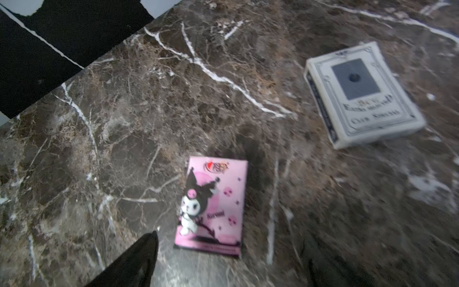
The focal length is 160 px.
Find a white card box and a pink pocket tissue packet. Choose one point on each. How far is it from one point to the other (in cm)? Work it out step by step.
White card box: at (363, 94), depth: about 14.5 cm
Pink pocket tissue packet: at (214, 206), depth: about 13.0 cm
Offset in the image plane: about 16.0 cm
Depth offset = 14.5 - 13.0 = 1.5 cm
Total distance = sqrt(offset in the image plane^2 + depth offset^2) = sqrt(16.0^2 + 1.5^2) = 16.1 cm
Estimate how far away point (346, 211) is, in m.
0.14
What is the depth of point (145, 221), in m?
0.17
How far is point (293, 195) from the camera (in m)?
0.15
